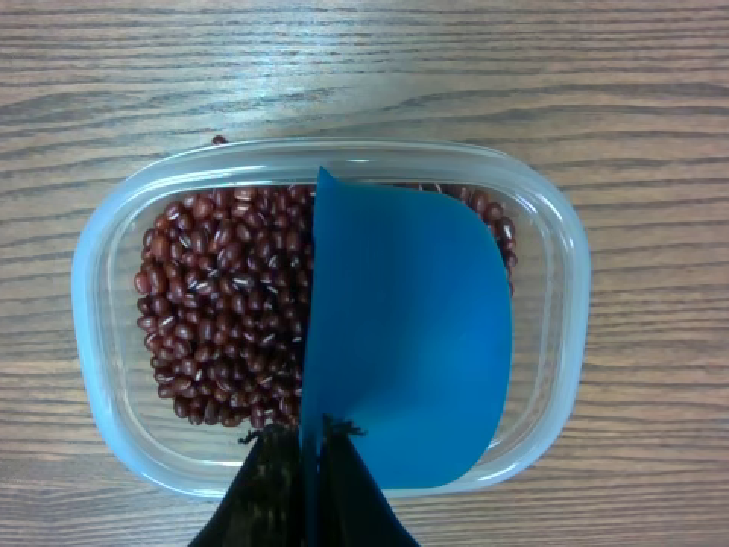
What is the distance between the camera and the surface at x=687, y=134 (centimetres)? about 22.6 cm
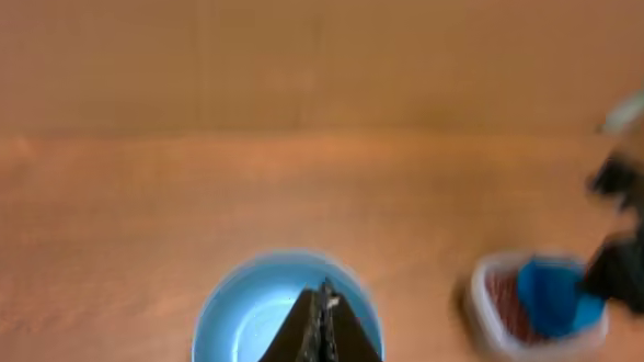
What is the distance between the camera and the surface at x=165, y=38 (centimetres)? about 41.7 cm
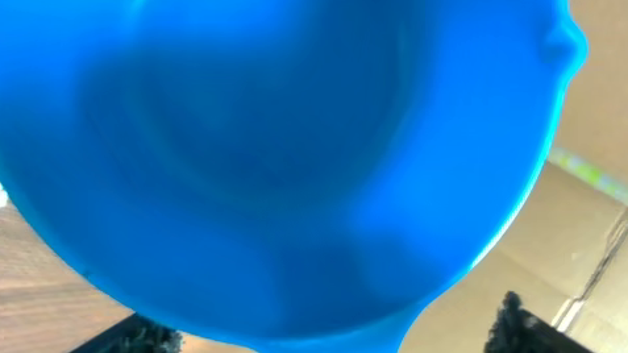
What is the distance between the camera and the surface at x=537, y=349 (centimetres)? about 7.5 cm
